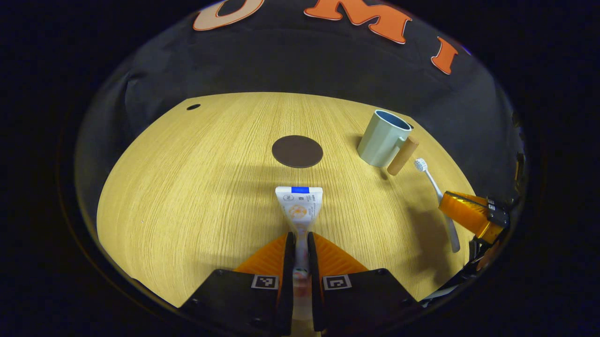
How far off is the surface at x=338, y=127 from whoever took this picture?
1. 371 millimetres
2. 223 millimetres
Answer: 1
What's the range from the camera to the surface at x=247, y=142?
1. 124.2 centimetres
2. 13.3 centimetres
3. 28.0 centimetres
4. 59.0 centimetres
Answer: 3
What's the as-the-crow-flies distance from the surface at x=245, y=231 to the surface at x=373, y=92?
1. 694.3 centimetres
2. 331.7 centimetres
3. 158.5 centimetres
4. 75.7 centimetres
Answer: 4
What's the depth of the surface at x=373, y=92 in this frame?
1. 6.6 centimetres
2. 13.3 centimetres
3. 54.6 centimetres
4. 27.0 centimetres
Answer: 3
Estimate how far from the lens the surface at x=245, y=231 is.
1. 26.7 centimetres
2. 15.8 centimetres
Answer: 2
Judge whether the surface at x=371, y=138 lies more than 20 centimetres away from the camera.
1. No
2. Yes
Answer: 2
